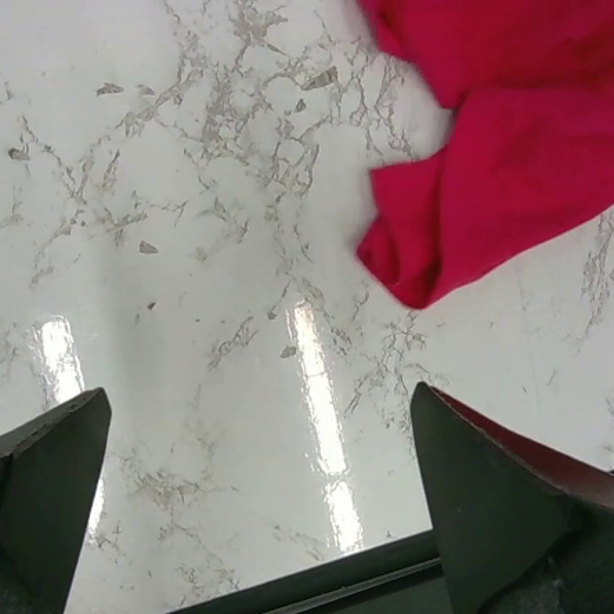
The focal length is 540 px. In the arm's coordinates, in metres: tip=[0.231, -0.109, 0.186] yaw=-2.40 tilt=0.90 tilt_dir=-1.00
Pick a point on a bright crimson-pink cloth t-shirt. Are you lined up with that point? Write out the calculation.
Bright crimson-pink cloth t-shirt: at (570, 93)
Going straight down, the gripper lands at: (199, 365)
Error right in the picture ≈ 0.224 m
Error up in the picture ≈ 0.165 m
Picture right, in the arm's axes = (cos(yaw), sin(yaw)) = (cos(-2.40), sin(-2.40)) = (-0.737, -0.675)
Picture up, in the arm's axes = (-sin(yaw), cos(yaw)) = (0.675, -0.737)
Move = error right · picture right + error up · picture up = 0.224 · (-0.737, -0.675) + 0.165 · (0.675, -0.737) = (-0.054, -0.273) m
Goal = tip + move = (0.231, -0.109) + (-0.054, -0.273) = (0.177, -0.382) m
Distance to move = √((-0.054)² + (-0.273)²) = 0.278 m
Lined up (within 0.02 m)? 0.278 ≥ 0.02, so no
